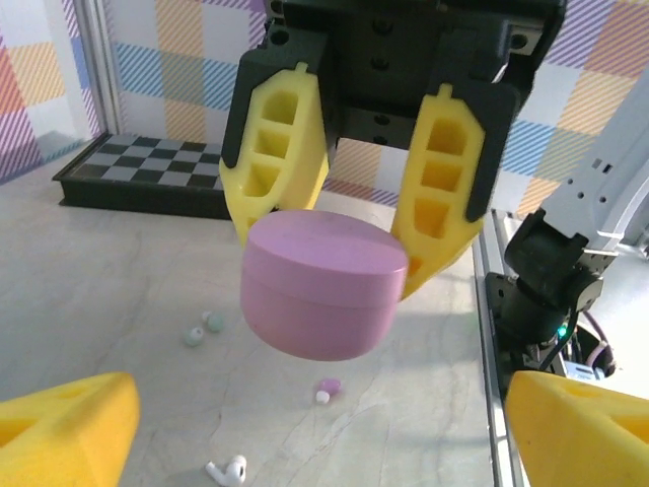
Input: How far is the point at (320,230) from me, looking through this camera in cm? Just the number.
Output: 10.0
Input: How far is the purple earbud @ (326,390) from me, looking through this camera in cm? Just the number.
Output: 37.5
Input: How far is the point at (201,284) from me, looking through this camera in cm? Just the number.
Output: 47.4
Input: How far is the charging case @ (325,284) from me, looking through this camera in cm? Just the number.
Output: 7.8
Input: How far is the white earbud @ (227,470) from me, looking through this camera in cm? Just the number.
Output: 30.4
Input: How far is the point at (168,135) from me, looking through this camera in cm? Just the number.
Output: 81.9
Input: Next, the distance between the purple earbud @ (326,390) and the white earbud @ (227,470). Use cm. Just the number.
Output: 11.1
